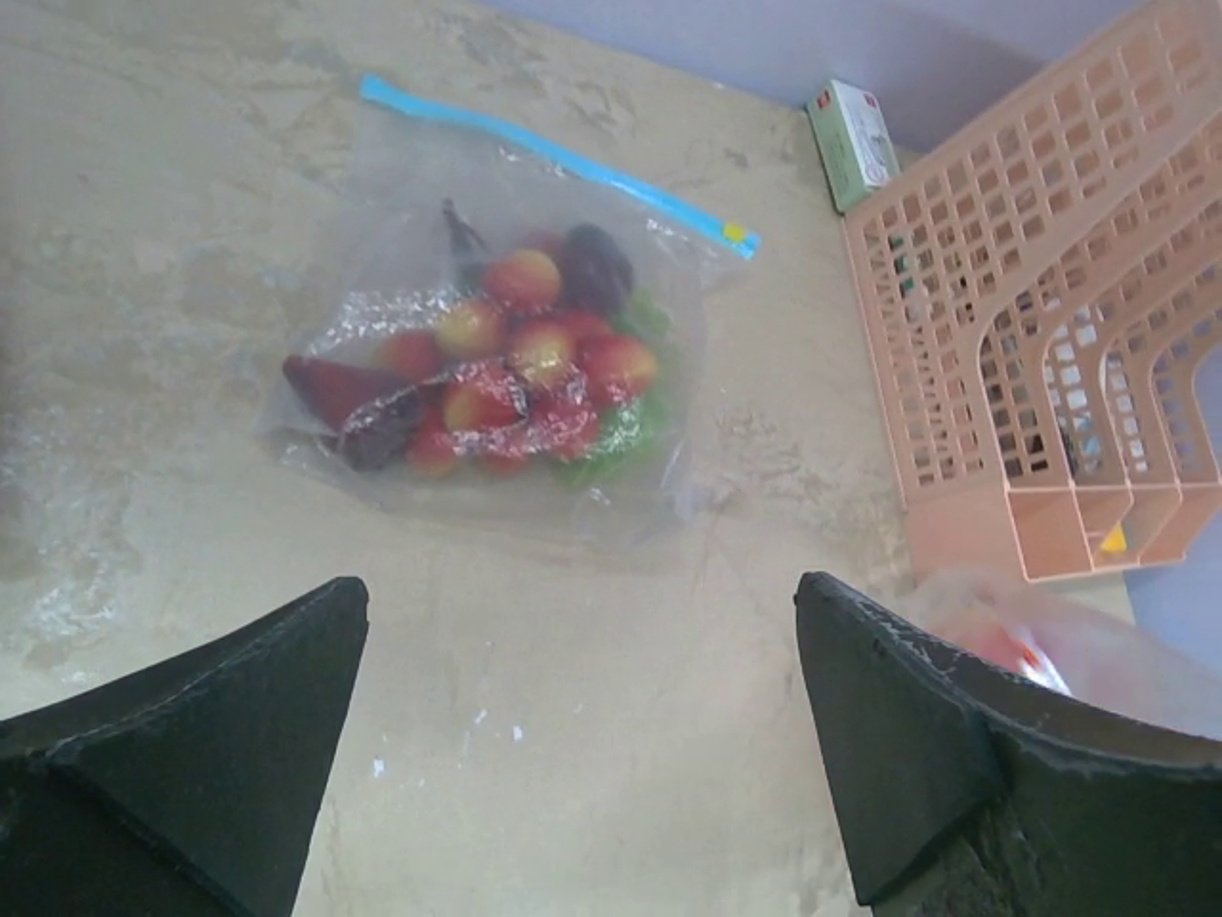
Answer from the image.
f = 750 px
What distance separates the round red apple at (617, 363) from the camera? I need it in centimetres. ~36 cm.
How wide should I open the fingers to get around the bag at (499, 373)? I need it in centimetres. ~23 cm.
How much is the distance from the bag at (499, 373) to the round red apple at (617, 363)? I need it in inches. ~2 in.
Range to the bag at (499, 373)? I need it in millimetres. ~353 mm.
